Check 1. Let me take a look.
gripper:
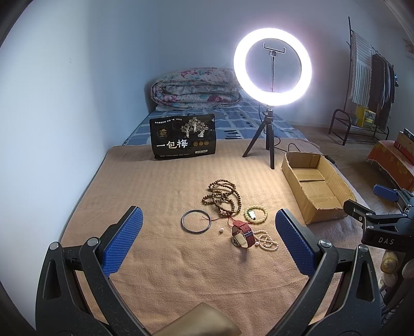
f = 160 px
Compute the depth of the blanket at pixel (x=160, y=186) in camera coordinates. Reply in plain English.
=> Measured from the camera, the blanket at pixel (x=160, y=186) is 46.2 cm away.
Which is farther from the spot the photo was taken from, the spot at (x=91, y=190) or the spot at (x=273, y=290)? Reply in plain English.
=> Seen from the camera, of the spot at (x=91, y=190) and the spot at (x=273, y=290) the further one is the spot at (x=91, y=190).
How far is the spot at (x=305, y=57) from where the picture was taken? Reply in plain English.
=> The spot at (x=305, y=57) lies at roughly 34.9 cm from the camera.
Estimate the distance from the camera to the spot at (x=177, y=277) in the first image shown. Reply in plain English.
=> From where the picture was taken, the spot at (x=177, y=277) in the first image shown is about 24.5 cm away.
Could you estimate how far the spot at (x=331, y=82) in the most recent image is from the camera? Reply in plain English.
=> The scene depth at the spot at (x=331, y=82) in the most recent image is 146.5 cm.
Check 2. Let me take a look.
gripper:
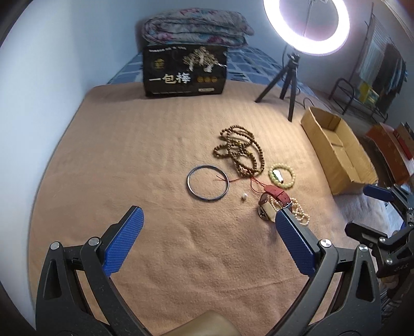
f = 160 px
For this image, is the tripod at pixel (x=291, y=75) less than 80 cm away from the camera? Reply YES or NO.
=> YES
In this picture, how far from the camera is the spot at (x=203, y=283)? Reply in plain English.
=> The scene depth at the spot at (x=203, y=283) is 17.0 cm.
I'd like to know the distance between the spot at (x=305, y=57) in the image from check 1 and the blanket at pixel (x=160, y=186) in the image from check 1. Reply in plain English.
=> The straight-line distance between the spot at (x=305, y=57) in the image from check 1 and the blanket at pixel (x=160, y=186) in the image from check 1 is 61.7 cm.
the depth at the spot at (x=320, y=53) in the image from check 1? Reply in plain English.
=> The distance from the camera to the spot at (x=320, y=53) in the image from check 1 is 127.5 cm.
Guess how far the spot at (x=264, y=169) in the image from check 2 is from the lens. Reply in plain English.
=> The distance between the camera and the spot at (x=264, y=169) in the image from check 2 comes out to 29.6 cm.
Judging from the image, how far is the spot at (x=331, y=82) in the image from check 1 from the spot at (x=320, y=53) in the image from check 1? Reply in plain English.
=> As the crow flies, the spot at (x=331, y=82) in the image from check 1 to the spot at (x=320, y=53) in the image from check 1 is 43.0 cm.
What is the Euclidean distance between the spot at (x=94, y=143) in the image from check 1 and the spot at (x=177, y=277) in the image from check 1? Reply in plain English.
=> A string stretched from the spot at (x=94, y=143) in the image from check 1 to the spot at (x=177, y=277) in the image from check 1 would measure 55.5 cm.
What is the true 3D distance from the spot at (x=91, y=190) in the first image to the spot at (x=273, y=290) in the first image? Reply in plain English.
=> The distance of the spot at (x=91, y=190) in the first image from the spot at (x=273, y=290) in the first image is about 58.2 cm.
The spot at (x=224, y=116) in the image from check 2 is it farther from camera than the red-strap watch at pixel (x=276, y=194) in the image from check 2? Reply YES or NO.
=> YES
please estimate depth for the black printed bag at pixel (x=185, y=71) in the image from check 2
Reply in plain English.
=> From the look of it, the black printed bag at pixel (x=185, y=71) in the image from check 2 is 38.3 cm from the camera.
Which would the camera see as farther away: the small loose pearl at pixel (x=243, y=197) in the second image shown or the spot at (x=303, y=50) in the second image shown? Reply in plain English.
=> For the small loose pearl at pixel (x=243, y=197) in the second image shown versus the spot at (x=303, y=50) in the second image shown, the deeper object is the spot at (x=303, y=50) in the second image shown.
